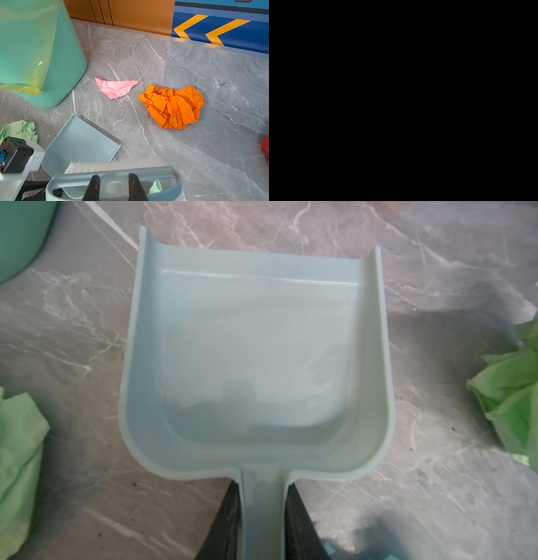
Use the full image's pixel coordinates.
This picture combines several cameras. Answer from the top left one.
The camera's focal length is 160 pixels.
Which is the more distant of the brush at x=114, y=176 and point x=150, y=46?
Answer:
point x=150, y=46
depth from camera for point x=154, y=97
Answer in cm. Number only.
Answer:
33.8
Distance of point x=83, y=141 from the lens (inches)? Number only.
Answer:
12.8
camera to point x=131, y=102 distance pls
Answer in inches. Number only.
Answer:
14.2
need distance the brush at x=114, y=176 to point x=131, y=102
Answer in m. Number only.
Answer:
0.272
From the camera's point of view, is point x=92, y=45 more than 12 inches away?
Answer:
yes
